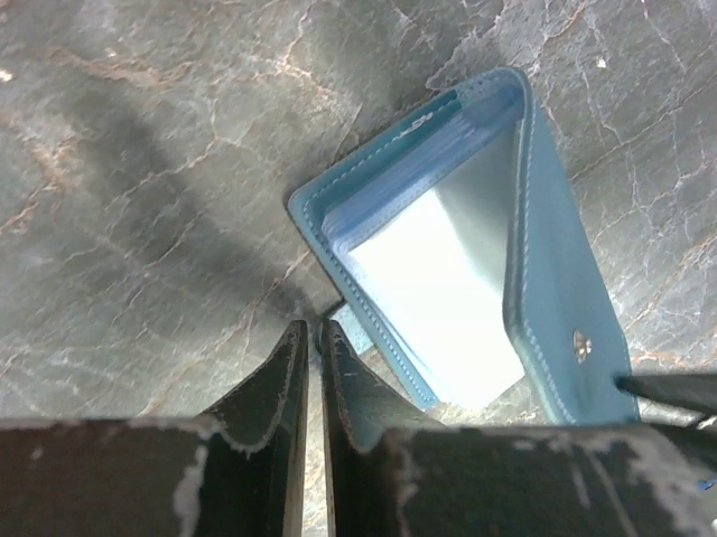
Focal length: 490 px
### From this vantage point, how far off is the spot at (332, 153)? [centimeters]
It's roughly 13.6 centimeters from the lens.

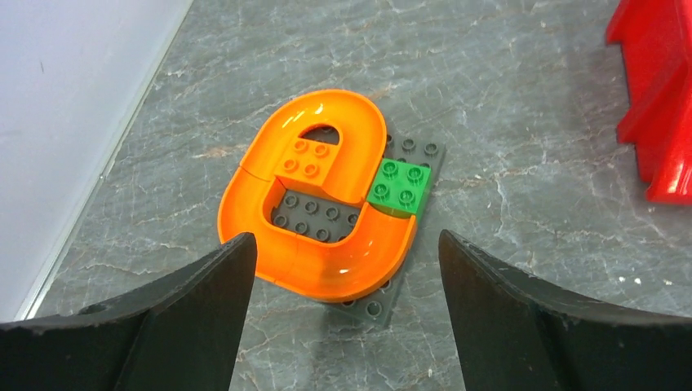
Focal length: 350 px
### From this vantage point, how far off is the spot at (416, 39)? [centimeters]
It's roughly 30.5 centimeters from the lens.

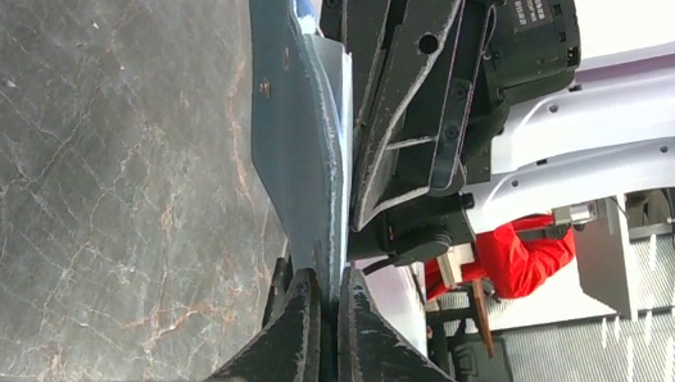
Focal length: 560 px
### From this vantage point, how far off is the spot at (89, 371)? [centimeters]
It's roughly 22.2 centimeters from the lens.

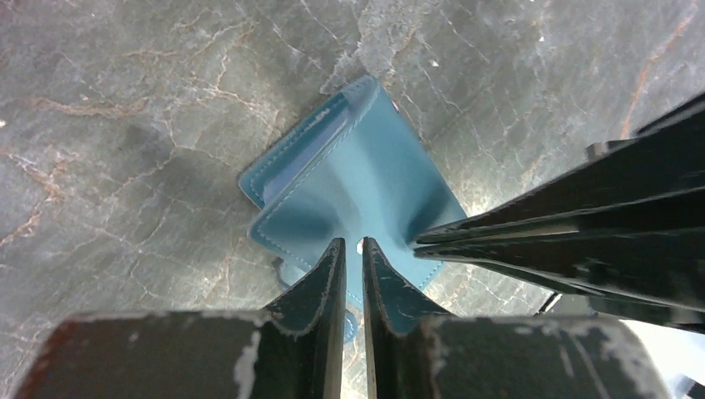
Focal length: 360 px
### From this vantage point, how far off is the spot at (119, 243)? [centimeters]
It's roughly 13.1 centimeters from the lens.

